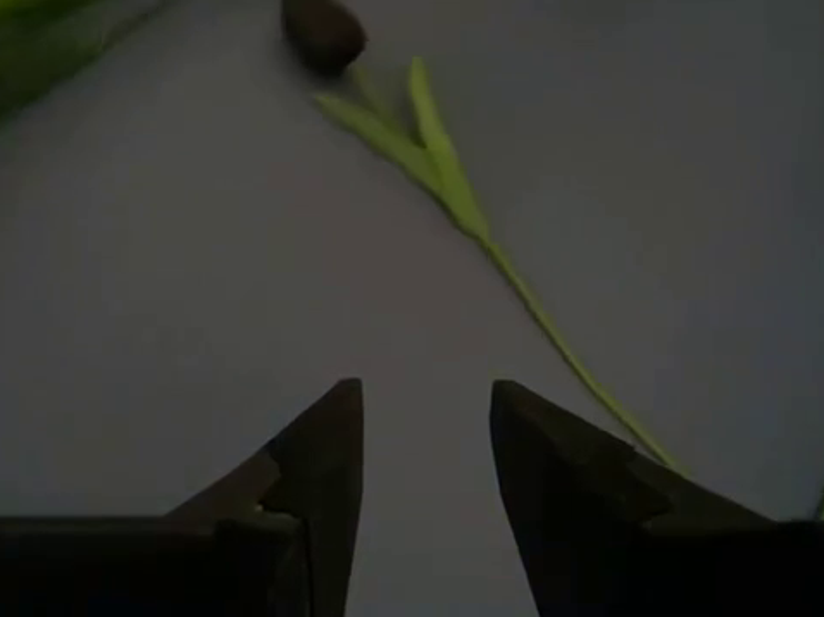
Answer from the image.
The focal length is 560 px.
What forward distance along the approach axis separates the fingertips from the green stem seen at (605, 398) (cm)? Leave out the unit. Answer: 16.6
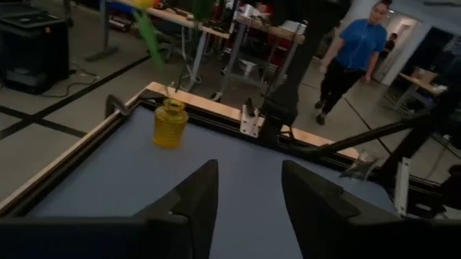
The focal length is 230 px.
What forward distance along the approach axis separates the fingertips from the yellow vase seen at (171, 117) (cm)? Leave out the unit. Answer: 37.9
